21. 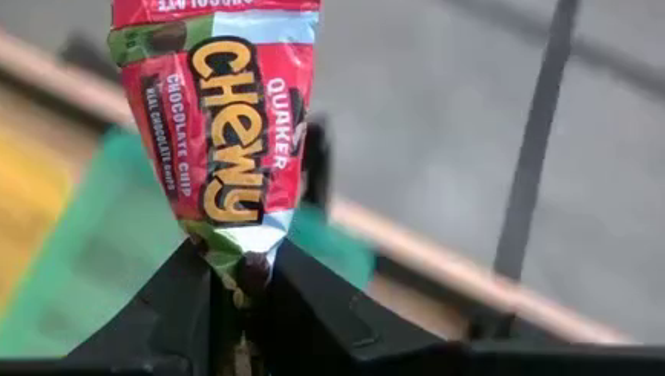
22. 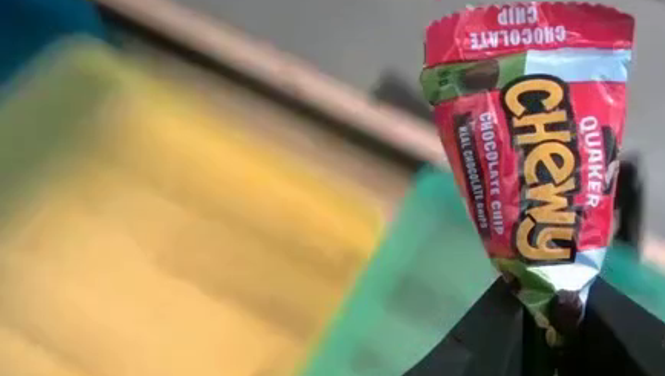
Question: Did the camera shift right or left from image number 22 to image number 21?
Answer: right

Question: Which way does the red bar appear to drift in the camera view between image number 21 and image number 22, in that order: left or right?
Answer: right

